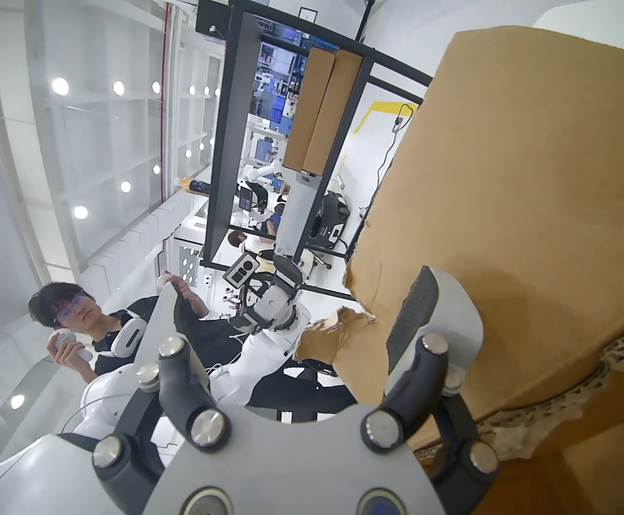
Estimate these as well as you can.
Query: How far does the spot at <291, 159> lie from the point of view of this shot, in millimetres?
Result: 726 millimetres
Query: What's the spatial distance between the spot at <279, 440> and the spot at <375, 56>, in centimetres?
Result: 75.8 centimetres
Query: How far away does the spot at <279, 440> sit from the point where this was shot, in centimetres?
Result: 5.7 centimetres
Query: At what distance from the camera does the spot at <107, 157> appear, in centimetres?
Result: 413.5 centimetres
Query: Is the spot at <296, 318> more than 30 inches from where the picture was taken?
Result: no
